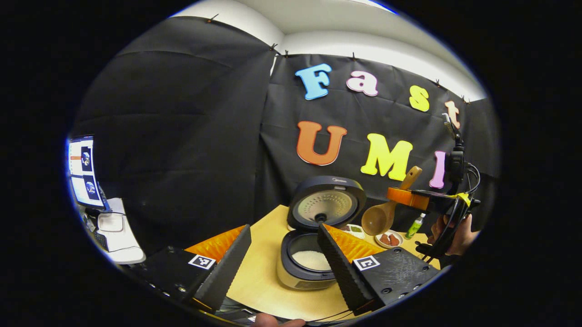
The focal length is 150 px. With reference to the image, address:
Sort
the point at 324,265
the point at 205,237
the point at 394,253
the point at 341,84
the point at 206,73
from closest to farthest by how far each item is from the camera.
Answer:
the point at 394,253
the point at 324,265
the point at 206,73
the point at 205,237
the point at 341,84

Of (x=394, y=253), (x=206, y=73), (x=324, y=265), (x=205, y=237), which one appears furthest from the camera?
(x=205, y=237)

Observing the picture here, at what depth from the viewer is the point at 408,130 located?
0.691 m

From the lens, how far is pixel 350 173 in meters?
0.832

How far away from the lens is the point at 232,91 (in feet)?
2.236

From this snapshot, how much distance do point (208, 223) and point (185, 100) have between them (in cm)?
80.1

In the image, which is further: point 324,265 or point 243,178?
point 243,178

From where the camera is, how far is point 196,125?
585 millimetres

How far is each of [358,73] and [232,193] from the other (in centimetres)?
127.3

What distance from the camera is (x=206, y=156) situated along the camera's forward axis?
67.2cm

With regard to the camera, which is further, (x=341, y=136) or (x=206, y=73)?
(x=341, y=136)

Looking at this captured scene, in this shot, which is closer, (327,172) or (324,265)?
(324,265)

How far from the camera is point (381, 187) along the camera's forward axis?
77.3 cm

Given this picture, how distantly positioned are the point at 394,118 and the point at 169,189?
1375 mm

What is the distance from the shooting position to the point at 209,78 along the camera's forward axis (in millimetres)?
542

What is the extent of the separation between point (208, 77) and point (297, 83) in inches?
24.19

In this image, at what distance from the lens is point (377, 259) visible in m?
0.061

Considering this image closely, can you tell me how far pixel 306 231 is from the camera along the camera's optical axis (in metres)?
0.443

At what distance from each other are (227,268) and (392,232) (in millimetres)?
914

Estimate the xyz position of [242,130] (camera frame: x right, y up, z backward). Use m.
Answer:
(-0.290, 0.245, -0.820)

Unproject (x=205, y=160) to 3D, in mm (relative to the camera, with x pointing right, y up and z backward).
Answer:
(-446, 32, -677)

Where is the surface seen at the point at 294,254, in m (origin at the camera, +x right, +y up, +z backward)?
(0.016, -0.340, -0.405)

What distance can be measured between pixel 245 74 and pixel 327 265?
1.148 metres
